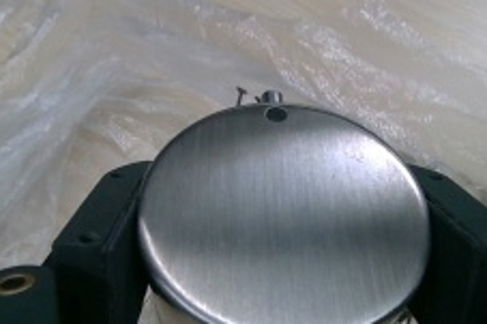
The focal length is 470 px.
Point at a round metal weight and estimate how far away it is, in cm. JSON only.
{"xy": [284, 215], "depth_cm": 7.0}
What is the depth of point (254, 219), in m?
0.07
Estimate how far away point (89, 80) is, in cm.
21.6
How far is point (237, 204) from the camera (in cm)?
7.2
